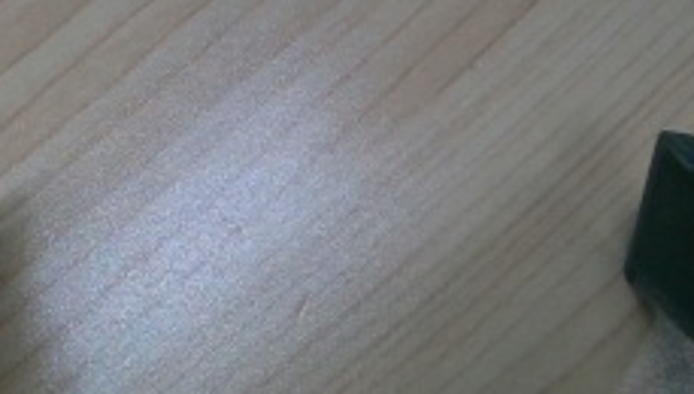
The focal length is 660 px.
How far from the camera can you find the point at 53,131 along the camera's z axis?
100 mm

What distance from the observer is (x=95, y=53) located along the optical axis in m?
0.11

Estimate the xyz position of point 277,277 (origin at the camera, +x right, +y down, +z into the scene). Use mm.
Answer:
(-11, 12, 98)

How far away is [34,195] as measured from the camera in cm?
9.6

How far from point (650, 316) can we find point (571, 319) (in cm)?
1.2

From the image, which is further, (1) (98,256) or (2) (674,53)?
(2) (674,53)

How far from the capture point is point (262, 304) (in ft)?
0.32

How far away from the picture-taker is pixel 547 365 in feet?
0.32

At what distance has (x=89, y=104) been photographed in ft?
0.34

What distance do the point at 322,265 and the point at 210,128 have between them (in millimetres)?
28

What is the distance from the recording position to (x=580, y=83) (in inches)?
4.55

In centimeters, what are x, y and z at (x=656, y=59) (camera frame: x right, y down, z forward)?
(5.3, -2.4, 11.9)

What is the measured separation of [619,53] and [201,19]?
7.3 cm

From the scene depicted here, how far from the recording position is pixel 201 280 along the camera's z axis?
0.314ft

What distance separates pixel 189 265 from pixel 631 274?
65 millimetres

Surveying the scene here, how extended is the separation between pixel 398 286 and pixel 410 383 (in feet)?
0.04

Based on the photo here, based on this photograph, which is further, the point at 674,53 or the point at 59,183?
the point at 674,53

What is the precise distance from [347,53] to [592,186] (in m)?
0.04

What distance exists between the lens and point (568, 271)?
104 millimetres

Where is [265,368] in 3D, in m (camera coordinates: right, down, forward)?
(-0.012, 0.024, 0.093)
